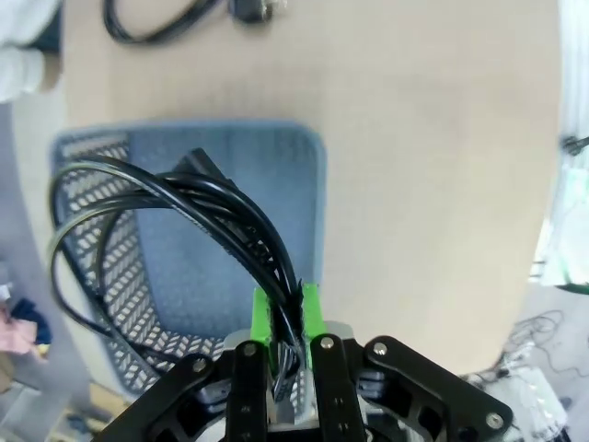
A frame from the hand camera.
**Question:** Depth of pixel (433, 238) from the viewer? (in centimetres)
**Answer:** About 36.3cm from the camera.

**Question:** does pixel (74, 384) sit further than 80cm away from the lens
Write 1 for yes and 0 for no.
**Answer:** 1

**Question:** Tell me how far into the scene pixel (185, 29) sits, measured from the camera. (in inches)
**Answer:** It's roughly 11.2in from the lens.

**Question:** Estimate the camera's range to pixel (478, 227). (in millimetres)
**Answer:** 354mm.

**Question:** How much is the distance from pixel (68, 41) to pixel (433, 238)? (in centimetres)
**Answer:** Straight line: 49.5cm.

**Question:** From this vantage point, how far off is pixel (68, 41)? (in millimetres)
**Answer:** The depth is 289mm.

